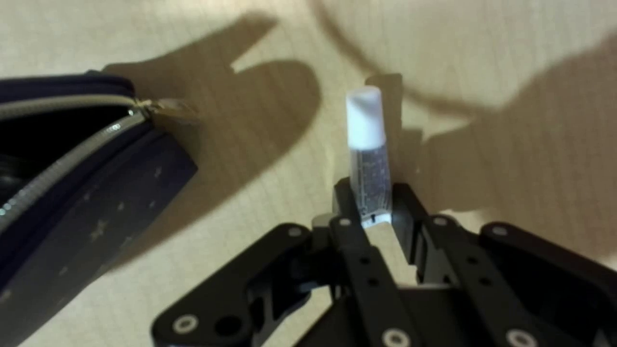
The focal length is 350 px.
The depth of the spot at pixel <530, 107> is 15.9 cm.
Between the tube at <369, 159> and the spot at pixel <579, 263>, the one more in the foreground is the spot at pixel <579, 263>.
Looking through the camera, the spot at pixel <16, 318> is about 9.2 cm away.
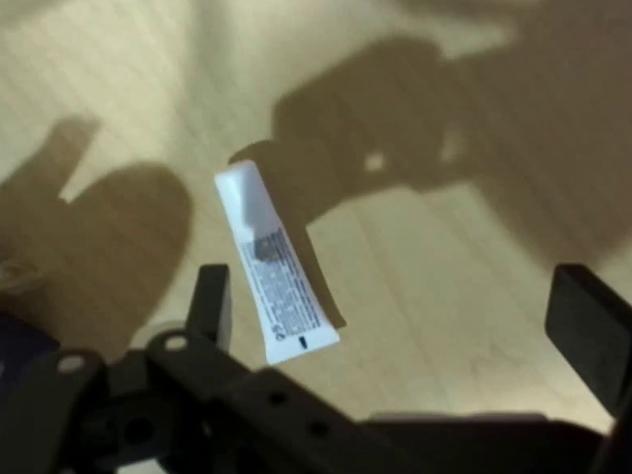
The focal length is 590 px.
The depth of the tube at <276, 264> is 19.2 cm.
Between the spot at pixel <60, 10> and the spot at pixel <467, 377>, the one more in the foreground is the spot at pixel <60, 10>.
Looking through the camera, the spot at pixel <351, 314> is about 20.8 cm away.
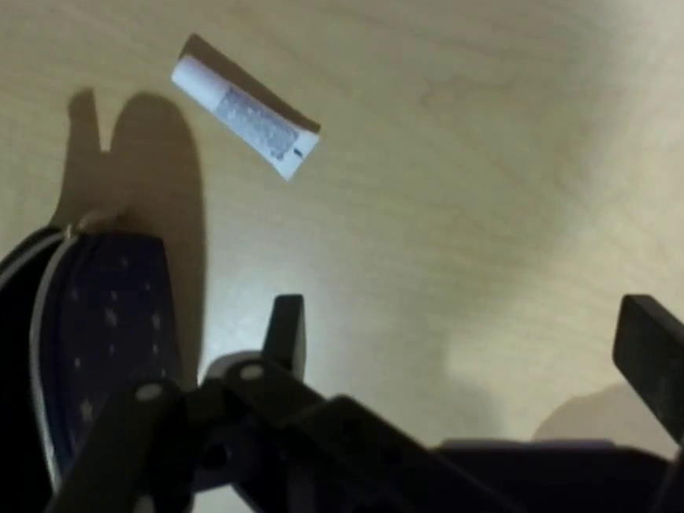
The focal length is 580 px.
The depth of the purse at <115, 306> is 24.5 cm.
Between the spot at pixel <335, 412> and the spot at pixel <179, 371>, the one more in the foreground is the spot at pixel <335, 412>.
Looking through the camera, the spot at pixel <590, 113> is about 27.5 cm away.
